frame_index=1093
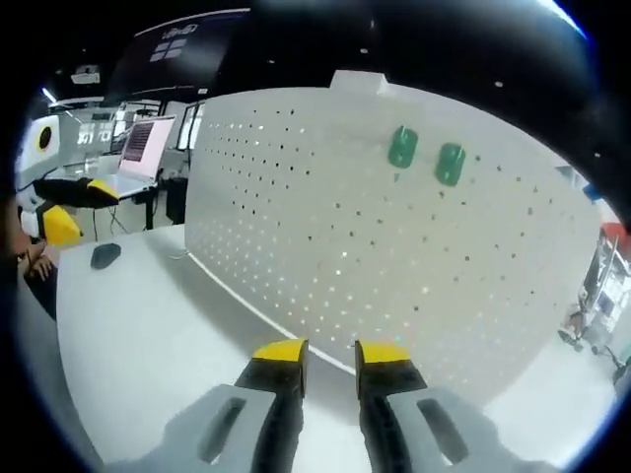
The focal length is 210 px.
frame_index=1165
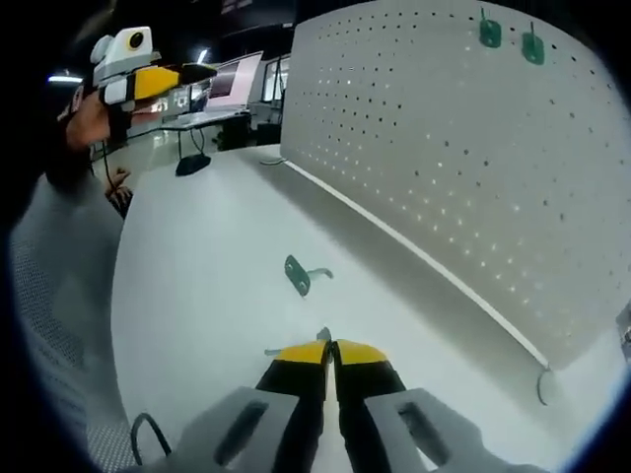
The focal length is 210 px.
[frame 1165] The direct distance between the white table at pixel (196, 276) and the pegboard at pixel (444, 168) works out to 29.8 centimetres.
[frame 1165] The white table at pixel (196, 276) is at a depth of 18.7 centimetres.
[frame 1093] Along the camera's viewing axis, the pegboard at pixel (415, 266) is 20.8 centimetres out.
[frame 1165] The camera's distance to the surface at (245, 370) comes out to 12.8 centimetres.
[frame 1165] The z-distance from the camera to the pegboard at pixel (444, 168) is 20.2 centimetres.
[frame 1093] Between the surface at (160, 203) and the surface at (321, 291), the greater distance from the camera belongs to the surface at (160, 203).
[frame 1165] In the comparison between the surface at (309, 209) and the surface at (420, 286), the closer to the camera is the surface at (420, 286).
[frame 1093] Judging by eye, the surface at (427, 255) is 20.0 centimetres from the camera.
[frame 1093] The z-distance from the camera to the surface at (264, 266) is 30.6 centimetres.
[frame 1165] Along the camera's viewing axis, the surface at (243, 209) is 29.8 centimetres out.
